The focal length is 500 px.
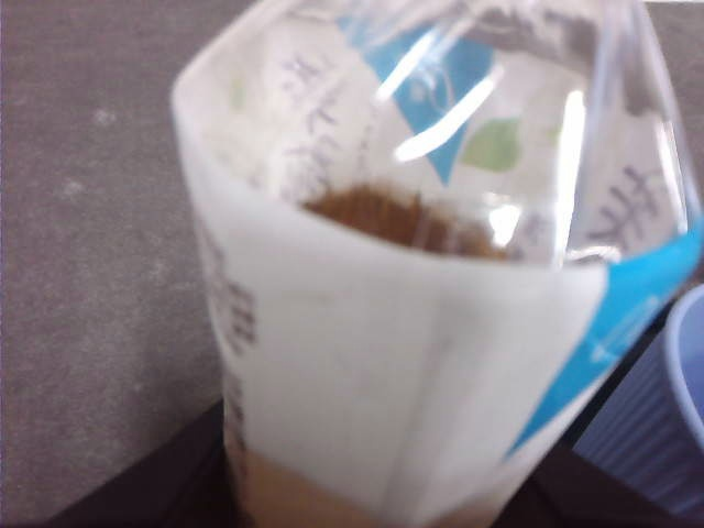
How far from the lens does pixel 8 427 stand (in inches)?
7.54

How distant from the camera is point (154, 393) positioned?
208mm

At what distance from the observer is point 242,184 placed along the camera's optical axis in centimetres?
17.9

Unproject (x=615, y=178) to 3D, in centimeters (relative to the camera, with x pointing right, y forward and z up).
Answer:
(12.3, 24.3, 4.2)

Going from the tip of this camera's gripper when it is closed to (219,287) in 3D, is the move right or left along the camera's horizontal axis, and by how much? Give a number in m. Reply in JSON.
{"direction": "left", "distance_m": 0.035}

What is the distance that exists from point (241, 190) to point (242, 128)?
1.85 inches

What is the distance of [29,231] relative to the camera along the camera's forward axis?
0.255 meters

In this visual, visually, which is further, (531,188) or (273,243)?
(531,188)

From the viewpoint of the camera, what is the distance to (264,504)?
6.1 centimetres

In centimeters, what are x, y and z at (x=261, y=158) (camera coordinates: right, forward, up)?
(-3.8, 19.4, 4.1)

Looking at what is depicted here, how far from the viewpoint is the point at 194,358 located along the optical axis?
0.221 metres

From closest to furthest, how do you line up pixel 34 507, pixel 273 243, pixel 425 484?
pixel 425 484
pixel 273 243
pixel 34 507

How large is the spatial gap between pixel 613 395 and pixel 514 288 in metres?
0.093

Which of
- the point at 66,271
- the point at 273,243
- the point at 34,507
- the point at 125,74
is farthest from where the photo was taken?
the point at 125,74

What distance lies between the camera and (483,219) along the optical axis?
0.190 metres

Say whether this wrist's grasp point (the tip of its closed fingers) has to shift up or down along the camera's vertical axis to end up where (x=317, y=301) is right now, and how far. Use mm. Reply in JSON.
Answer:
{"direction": "up", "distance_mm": 24}

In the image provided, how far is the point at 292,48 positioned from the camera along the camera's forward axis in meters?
0.224

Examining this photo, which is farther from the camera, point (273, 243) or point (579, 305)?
point (273, 243)

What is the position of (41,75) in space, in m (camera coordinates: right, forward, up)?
(-0.222, 0.348, 0.132)

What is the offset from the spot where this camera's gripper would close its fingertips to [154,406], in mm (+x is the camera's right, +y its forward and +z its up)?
(-85, 81, -28)

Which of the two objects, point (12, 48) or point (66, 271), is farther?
point (12, 48)

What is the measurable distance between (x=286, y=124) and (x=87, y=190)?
14.5 cm

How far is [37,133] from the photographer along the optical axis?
30.6 centimetres

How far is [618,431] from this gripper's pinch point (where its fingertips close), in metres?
0.067

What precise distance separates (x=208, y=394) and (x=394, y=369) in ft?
0.583

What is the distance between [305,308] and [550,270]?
37 millimetres
